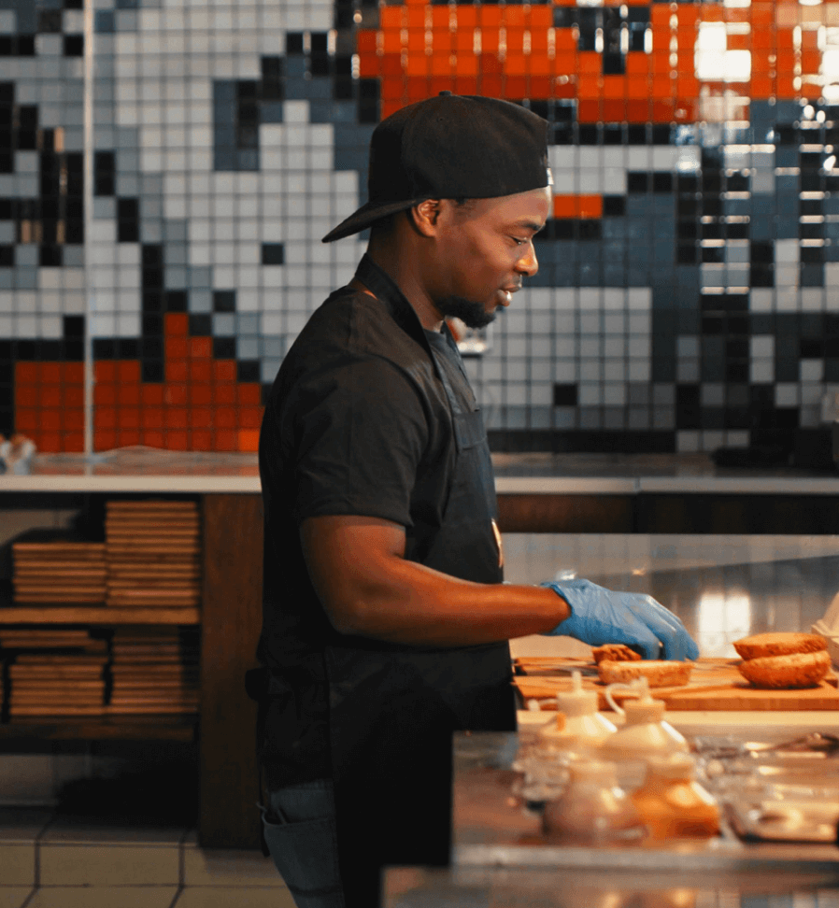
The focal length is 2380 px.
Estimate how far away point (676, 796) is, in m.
2.121
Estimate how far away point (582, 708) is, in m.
2.283
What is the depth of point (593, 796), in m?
2.100
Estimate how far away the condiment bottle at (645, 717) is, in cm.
223.8
